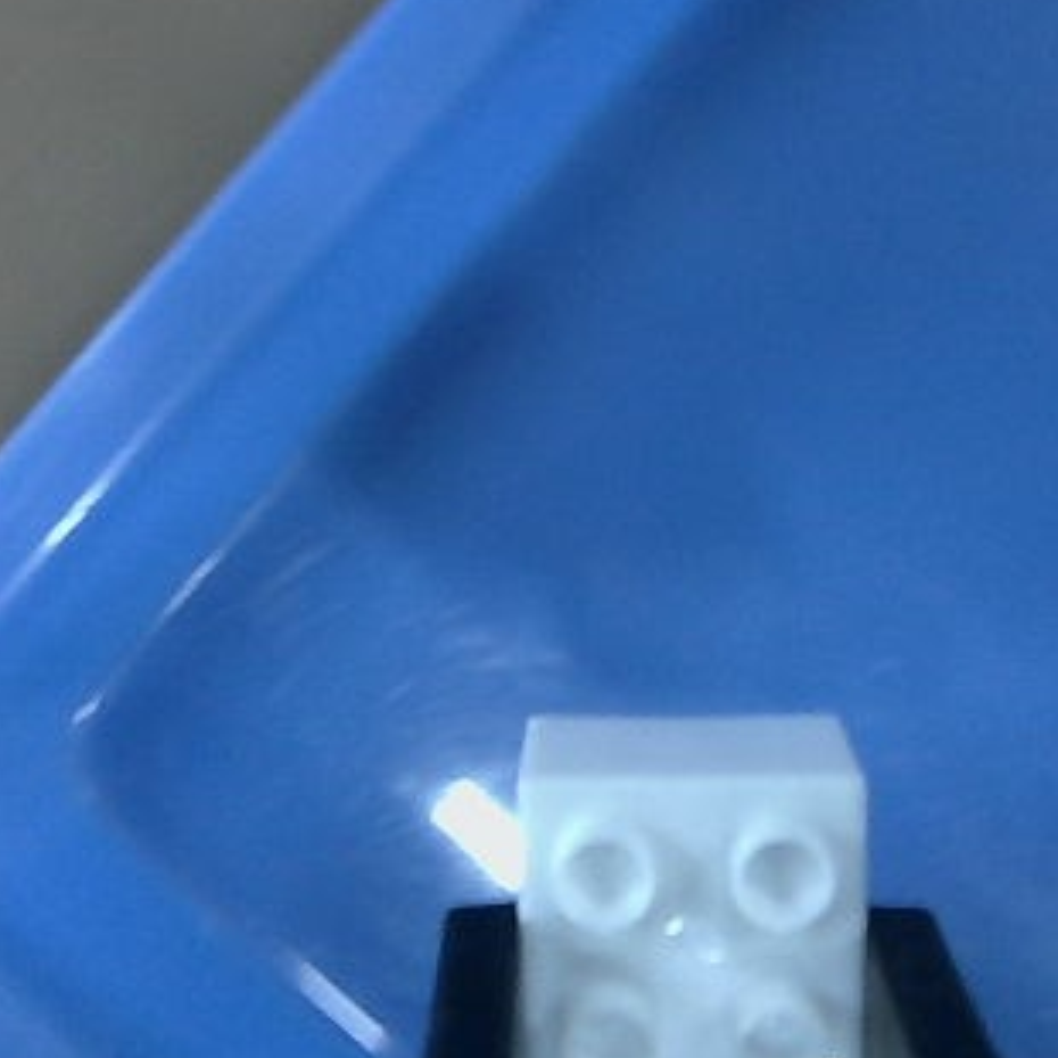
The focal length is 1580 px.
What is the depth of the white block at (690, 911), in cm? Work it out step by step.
Physical size ≈ 3.2 cm
Endpoints: (520, 911), (865, 911)
Size in the image = 865 − 520 = 345 px
Distance = focal length × physical size ÷ size in the image = 1580 × 3.2 ÷ 345 = 14.7 cm
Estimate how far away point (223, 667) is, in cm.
20.8
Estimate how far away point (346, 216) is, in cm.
19.6
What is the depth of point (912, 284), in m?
0.20
